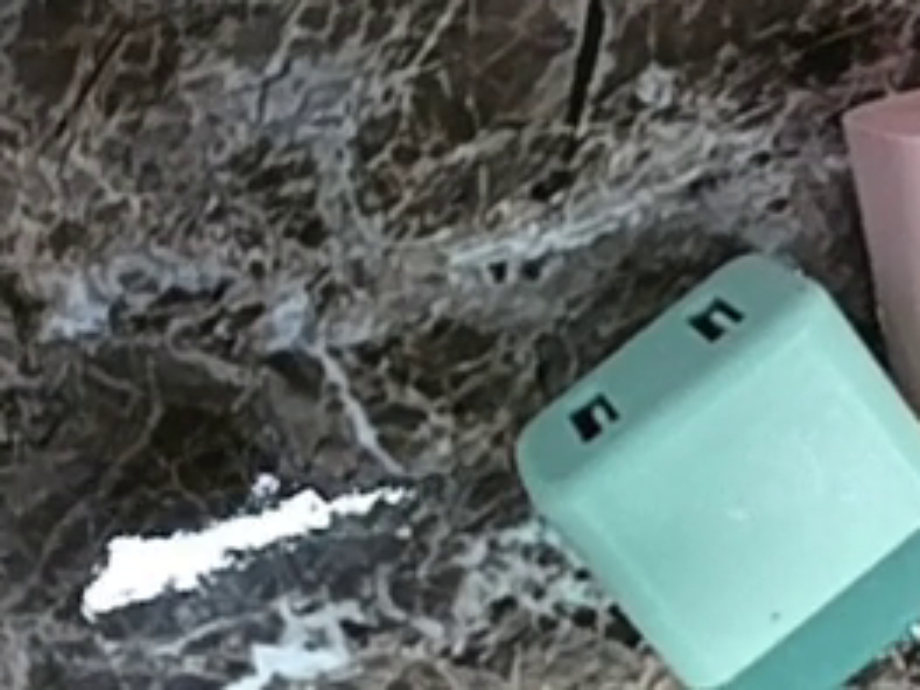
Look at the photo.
Which half of the photo, left or right, would you crop off to keep the teal plug? Left
In a list sorted by increasing x-coordinate, would an object exactly at the image centre come before or after the teal plug? Before
